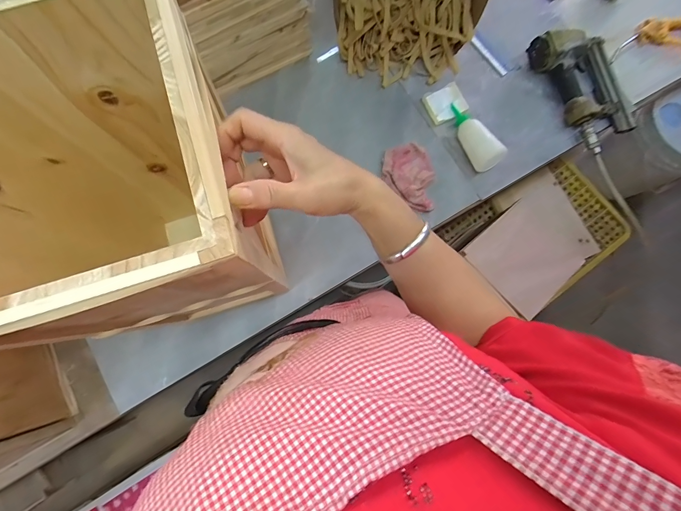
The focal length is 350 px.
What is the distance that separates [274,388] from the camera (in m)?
0.226

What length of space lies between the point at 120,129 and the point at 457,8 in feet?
2.055

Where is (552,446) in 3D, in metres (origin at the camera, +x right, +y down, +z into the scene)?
(0.101, 0.091, 0.168)

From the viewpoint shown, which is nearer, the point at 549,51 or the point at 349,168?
the point at 349,168

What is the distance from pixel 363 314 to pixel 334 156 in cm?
22.9

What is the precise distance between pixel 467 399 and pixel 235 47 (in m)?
0.699

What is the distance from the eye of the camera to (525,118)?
0.718 meters

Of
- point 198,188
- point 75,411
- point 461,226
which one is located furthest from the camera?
point 461,226

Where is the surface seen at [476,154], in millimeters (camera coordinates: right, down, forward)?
(264, -197, 690)

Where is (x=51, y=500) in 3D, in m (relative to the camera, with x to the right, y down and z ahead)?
(-0.906, 0.768, 1.113)

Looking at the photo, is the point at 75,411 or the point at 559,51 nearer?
the point at 75,411

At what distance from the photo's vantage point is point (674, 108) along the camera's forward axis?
3.230 ft

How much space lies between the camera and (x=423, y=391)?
204mm

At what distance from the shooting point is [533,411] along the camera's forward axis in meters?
0.184

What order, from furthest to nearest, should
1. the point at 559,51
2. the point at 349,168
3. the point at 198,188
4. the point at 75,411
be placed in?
1. the point at 559,51
2. the point at 75,411
3. the point at 349,168
4. the point at 198,188

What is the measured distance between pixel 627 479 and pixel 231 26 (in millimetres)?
741

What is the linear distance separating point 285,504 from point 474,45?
2.900 ft

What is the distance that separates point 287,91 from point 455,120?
1.160 feet

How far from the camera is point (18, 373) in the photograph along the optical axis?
0.580 meters

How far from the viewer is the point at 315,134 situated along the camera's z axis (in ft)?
2.566

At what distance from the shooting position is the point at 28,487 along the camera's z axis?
3.026 ft

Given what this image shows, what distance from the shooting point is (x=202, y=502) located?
17.6cm
